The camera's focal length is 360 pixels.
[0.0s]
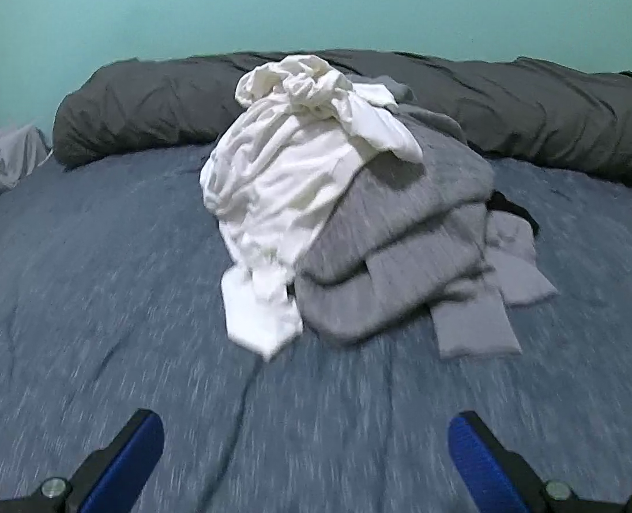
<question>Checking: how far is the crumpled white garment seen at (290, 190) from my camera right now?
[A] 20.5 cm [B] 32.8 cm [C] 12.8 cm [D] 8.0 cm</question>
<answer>[B]</answer>
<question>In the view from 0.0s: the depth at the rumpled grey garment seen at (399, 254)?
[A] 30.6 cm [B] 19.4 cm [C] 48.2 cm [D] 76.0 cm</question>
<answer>[A]</answer>
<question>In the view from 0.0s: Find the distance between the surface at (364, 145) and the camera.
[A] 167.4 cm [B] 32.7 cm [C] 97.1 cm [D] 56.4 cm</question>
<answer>[B]</answer>
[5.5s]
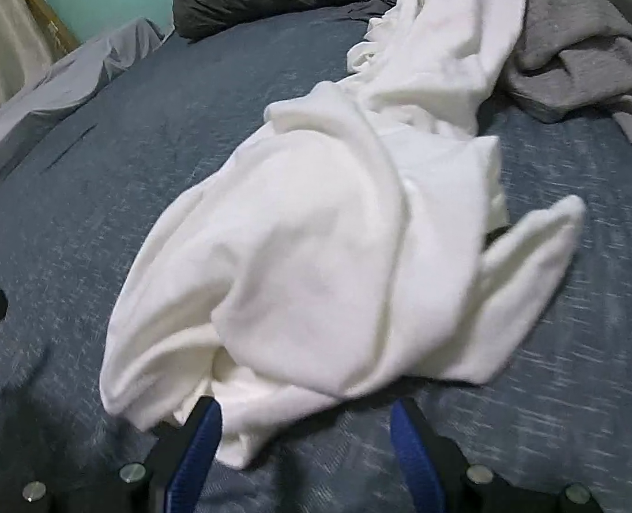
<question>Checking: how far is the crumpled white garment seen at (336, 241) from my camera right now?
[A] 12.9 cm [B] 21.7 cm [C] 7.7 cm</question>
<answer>[A]</answer>
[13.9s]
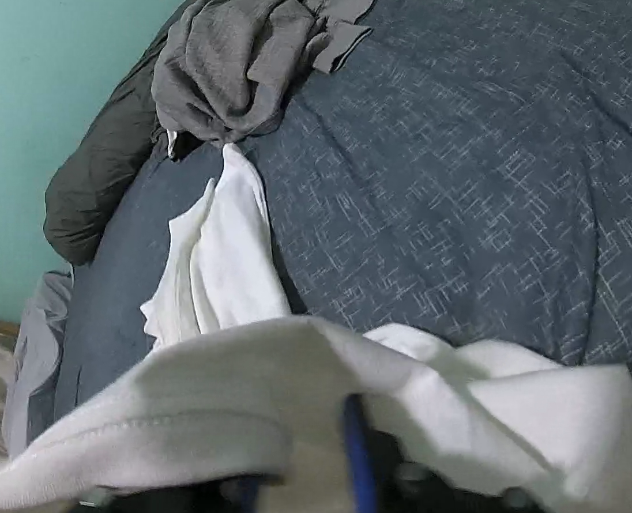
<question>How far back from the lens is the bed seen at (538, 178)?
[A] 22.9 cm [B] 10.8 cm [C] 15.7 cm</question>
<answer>[C]</answer>
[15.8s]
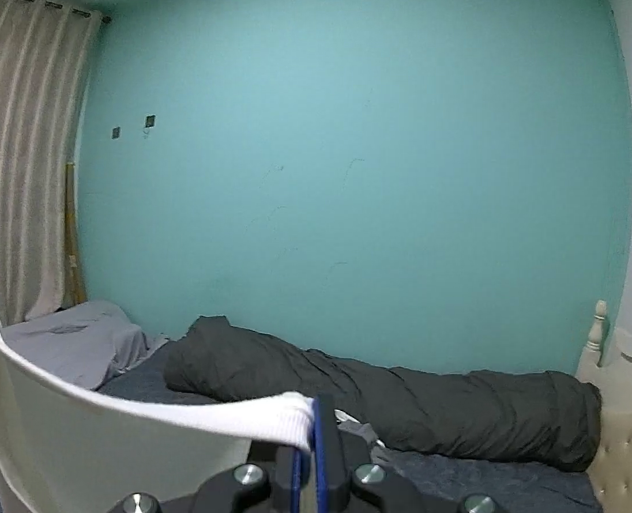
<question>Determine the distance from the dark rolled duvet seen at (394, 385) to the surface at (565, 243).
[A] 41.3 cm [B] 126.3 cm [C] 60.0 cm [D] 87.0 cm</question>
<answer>[D]</answer>
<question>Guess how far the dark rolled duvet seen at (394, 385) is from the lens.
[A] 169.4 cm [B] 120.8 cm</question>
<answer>[B]</answer>
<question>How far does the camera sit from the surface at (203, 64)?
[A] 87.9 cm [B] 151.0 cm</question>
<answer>[B]</answer>
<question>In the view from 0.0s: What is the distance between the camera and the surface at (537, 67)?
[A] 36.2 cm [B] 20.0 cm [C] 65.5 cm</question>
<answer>[C]</answer>
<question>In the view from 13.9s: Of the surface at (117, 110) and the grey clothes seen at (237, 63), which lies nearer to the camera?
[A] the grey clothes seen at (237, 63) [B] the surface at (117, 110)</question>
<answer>[A]</answer>
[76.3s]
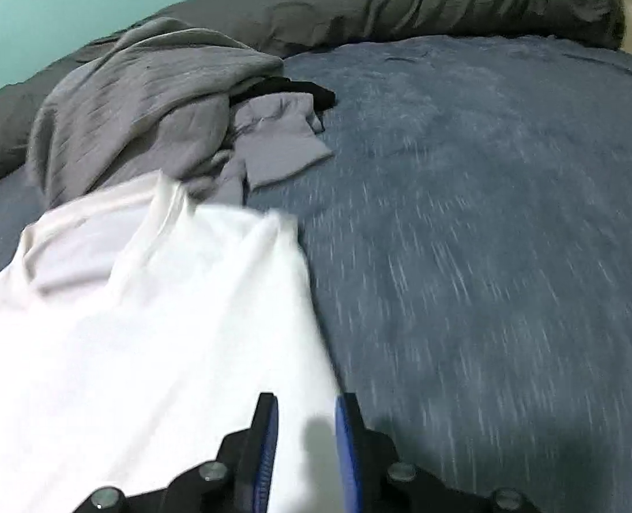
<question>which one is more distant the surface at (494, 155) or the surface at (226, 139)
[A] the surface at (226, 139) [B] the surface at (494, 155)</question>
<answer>[A]</answer>
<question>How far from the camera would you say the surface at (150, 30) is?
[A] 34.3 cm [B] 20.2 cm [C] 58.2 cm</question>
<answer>[A]</answer>
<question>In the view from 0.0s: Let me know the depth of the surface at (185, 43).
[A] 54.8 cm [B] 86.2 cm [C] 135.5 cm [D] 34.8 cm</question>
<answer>[B]</answer>
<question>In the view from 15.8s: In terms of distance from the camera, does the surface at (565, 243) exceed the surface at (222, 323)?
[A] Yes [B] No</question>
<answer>[B]</answer>
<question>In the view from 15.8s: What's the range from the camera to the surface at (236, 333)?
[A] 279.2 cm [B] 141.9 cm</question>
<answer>[B]</answer>
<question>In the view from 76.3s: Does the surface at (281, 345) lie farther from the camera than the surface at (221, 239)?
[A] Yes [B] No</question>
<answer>[B]</answer>
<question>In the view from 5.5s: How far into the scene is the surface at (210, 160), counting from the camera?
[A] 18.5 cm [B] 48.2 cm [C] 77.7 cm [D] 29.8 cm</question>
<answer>[D]</answer>
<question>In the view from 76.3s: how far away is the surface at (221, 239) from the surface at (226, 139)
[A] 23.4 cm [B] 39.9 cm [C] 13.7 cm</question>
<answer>[C]</answer>
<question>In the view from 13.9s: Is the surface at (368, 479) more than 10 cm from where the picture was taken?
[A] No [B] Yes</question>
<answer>[A]</answer>
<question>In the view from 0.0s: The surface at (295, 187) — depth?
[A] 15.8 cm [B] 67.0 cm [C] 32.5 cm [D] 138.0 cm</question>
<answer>[C]</answer>
